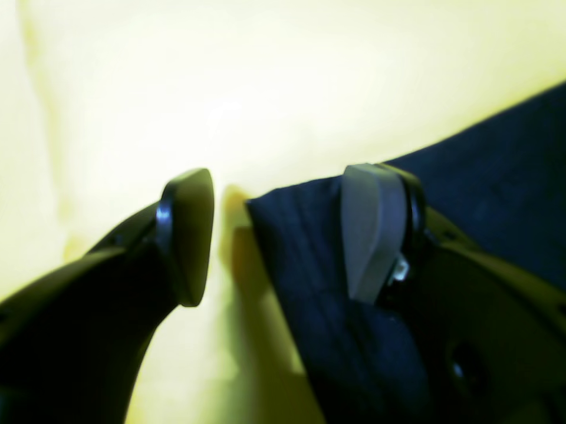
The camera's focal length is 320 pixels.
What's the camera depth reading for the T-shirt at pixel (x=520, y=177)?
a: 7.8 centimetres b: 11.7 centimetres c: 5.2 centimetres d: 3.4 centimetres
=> b
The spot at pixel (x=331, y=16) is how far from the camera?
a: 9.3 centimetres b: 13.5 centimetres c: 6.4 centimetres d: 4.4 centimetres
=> b
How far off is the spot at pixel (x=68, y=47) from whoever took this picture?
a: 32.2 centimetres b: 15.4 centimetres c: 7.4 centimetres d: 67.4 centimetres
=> b
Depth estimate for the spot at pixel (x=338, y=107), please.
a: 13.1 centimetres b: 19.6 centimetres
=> a
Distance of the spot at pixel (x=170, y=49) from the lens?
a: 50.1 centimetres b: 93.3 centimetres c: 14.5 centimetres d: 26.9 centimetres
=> c
